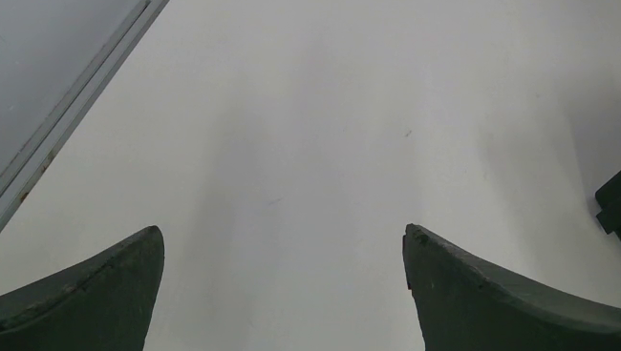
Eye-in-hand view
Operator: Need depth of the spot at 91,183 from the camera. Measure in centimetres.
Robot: 27.2cm
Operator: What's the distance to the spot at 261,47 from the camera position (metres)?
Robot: 0.366m
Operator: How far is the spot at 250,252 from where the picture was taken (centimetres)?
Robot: 25.2cm
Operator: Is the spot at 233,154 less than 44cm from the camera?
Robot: yes
